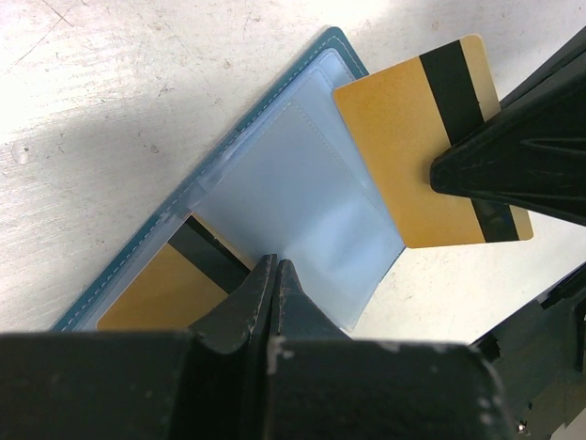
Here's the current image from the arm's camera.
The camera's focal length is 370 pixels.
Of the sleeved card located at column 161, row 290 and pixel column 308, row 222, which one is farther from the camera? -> Pixel column 308, row 222.
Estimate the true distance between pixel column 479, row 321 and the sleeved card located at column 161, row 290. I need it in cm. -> ~20.4 centimeters.
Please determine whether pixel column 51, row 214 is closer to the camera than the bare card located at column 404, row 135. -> Yes.
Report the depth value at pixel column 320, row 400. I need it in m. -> ~0.030 meters.
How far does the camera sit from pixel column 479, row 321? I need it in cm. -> ~24.0 centimeters.
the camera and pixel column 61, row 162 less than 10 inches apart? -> Yes.
